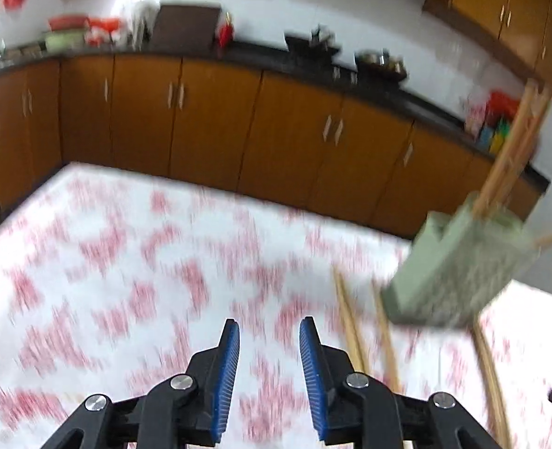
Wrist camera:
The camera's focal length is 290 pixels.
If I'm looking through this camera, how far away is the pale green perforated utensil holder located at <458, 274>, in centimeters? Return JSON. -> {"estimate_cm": 22.3}
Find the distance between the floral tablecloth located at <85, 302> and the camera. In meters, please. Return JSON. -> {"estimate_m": 0.194}
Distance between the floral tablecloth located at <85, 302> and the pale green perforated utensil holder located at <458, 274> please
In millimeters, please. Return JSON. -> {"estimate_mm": 327}
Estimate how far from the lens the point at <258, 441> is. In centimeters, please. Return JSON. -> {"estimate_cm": 14.8}
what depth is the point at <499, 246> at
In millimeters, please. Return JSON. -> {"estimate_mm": 200}
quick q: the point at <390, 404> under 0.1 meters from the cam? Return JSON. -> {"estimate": true}
